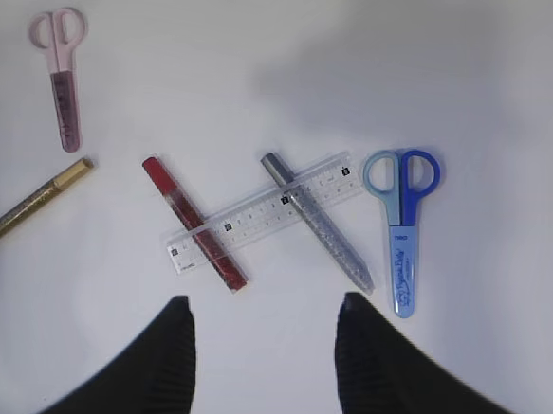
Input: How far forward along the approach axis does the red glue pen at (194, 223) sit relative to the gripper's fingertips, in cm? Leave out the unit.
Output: 23.8
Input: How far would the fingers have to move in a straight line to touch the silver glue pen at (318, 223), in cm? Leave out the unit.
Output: 23.3
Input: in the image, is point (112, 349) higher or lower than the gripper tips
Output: Lower
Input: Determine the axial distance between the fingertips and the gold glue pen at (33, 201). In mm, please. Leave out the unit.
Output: 283
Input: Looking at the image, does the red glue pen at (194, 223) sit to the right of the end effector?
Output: No
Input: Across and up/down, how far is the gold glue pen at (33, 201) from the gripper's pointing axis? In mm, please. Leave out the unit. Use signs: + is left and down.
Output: (+196, +90)
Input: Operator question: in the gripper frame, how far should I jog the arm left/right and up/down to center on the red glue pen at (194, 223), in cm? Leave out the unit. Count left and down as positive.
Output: (+5.1, +9.2)
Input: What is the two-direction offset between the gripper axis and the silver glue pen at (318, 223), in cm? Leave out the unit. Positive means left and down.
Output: (-4.5, +8.1)
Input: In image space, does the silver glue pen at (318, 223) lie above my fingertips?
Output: Yes
